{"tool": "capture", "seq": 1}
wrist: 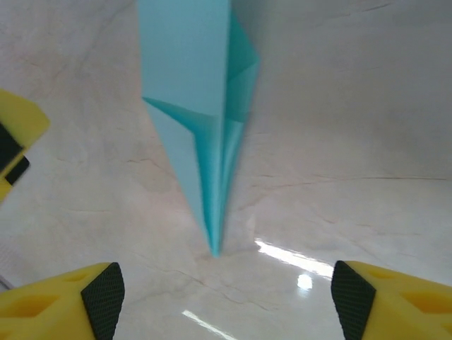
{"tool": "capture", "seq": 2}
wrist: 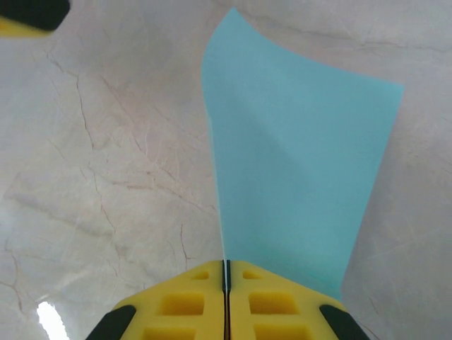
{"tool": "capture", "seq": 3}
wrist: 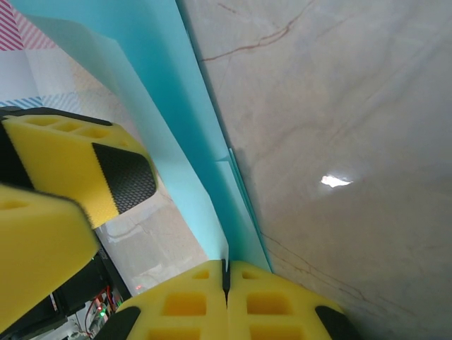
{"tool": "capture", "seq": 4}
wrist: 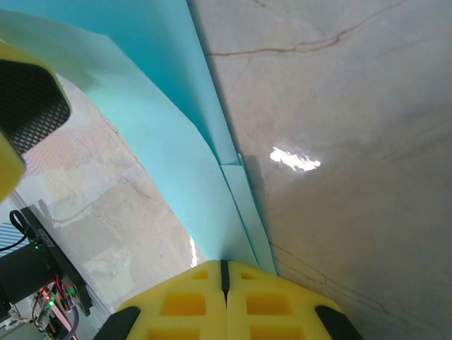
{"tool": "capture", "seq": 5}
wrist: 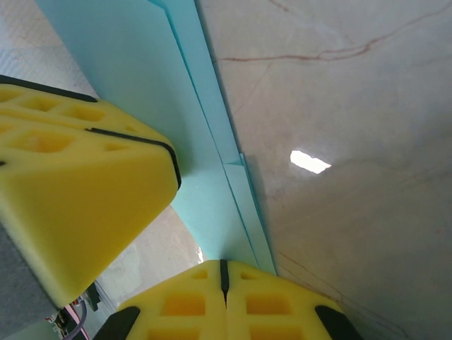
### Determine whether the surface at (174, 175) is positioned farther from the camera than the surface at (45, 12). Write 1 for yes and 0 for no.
0

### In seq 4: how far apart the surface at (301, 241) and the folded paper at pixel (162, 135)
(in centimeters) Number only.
5.0

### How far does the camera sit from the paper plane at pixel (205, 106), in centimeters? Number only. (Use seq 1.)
18.6

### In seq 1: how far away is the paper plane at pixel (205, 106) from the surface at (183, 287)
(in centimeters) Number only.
14.1

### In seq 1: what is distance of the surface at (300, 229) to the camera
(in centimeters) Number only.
16.2

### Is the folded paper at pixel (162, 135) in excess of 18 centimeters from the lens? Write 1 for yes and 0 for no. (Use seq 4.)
0

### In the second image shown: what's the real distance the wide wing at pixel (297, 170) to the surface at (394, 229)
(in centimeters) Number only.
5.2

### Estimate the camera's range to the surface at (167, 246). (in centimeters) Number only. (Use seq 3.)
15.5

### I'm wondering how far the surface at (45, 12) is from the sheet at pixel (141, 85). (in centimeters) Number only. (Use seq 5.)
7.8

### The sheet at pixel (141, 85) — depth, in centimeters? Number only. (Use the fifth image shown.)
8.5

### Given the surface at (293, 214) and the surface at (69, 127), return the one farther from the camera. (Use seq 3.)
surface at (69, 127)

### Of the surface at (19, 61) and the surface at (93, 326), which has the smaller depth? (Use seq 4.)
surface at (19, 61)

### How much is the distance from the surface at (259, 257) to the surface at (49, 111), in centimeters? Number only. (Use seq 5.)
7.0

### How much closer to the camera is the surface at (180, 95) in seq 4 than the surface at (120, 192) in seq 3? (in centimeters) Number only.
3.0

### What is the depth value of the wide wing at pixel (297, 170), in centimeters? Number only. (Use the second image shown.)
13.9

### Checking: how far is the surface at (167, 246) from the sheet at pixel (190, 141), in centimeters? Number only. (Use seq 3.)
8.9

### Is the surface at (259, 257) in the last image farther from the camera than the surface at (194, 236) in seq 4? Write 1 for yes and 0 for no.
0

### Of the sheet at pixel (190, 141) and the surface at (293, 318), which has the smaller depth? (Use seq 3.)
surface at (293, 318)

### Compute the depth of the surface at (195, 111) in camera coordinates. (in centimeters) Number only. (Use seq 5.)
7.2

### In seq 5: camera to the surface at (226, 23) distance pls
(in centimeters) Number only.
5.7

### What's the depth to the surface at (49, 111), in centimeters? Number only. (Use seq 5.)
7.5

